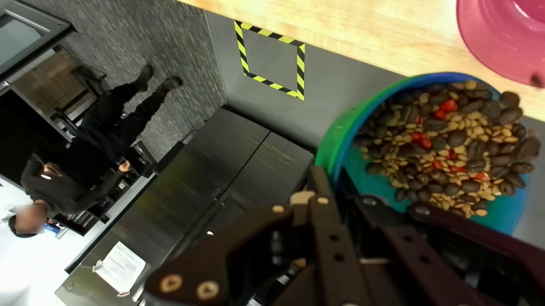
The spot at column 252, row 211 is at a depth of 11.7 cm.
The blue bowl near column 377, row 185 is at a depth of 20.9 cm.
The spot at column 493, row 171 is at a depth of 18.4 cm.
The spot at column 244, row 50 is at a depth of 196.7 cm.
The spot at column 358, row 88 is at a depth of 167.9 cm.
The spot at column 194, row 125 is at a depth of 325.2 cm.
